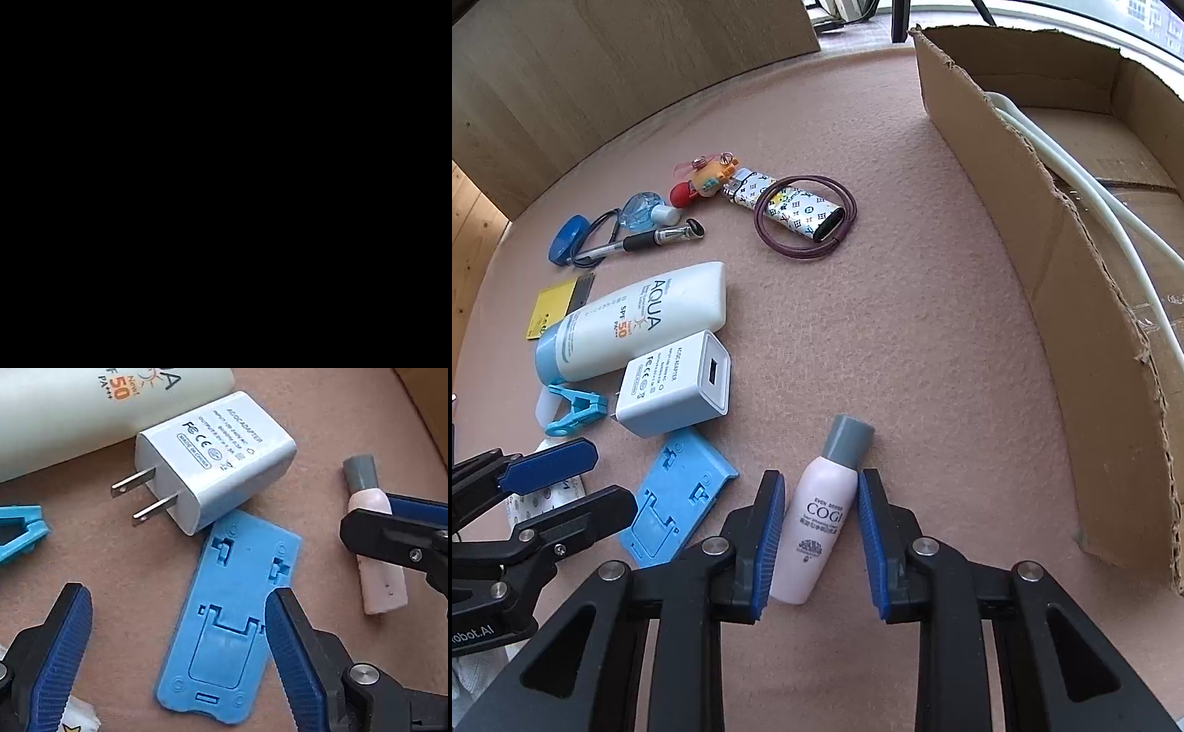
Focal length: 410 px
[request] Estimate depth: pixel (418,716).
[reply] ~0.074 m.
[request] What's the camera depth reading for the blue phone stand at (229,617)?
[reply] ~0.146 m.
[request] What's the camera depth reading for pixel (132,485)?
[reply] ~0.131 m.
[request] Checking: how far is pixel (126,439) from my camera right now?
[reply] ~0.145 m.
